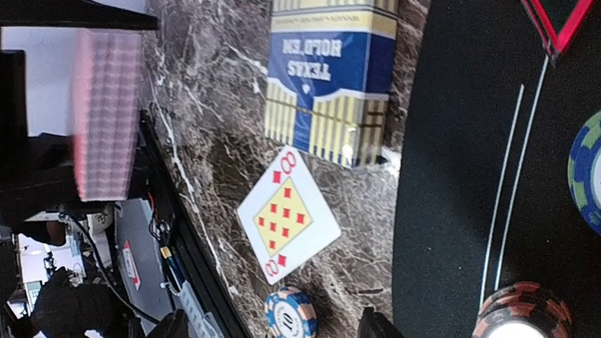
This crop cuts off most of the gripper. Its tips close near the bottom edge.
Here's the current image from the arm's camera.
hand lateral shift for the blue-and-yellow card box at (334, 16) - 2.5 centimetres right.
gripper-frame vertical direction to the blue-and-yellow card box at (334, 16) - Up.
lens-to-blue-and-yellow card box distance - 13.5 centimetres.
